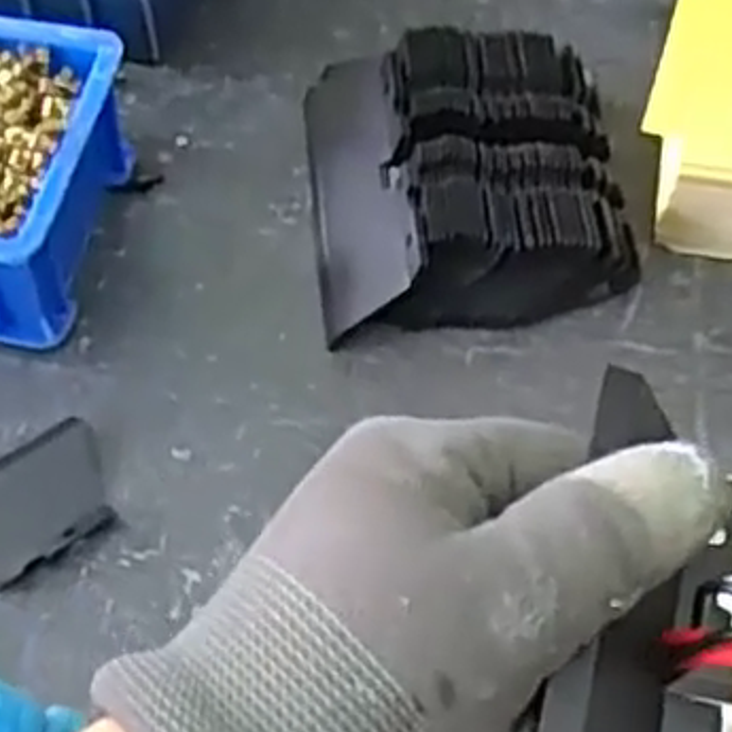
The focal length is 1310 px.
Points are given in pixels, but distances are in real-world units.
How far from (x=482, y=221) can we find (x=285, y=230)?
7.6 centimetres

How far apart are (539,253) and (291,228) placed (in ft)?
0.300

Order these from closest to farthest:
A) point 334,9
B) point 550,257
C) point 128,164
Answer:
point 550,257
point 128,164
point 334,9

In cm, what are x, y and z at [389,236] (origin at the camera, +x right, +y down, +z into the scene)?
(0.7, -4.2, 43.2)

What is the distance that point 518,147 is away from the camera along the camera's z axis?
0.445 m

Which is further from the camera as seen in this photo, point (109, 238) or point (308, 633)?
point (109, 238)

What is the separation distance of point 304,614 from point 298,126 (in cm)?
28.6

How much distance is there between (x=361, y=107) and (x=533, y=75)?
0.205 ft

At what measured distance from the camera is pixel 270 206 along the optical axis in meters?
0.471

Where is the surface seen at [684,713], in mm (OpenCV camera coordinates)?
(66, 72, 275)

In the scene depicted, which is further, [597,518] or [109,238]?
[109,238]

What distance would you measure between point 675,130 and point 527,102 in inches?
2.05

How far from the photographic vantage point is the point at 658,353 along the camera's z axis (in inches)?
17.17

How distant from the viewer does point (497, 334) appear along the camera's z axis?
0.440 meters

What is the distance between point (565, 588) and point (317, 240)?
236 millimetres

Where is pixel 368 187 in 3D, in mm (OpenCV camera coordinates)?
(0, -61, 452)

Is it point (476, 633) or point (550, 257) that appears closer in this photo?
point (476, 633)

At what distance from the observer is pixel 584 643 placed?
251mm

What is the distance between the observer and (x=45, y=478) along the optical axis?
40.5 centimetres

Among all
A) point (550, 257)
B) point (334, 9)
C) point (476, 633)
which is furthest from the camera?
point (334, 9)

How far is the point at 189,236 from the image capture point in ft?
1.526

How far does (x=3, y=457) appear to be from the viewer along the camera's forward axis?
41.1 centimetres

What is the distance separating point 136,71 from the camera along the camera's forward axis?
51.2 cm
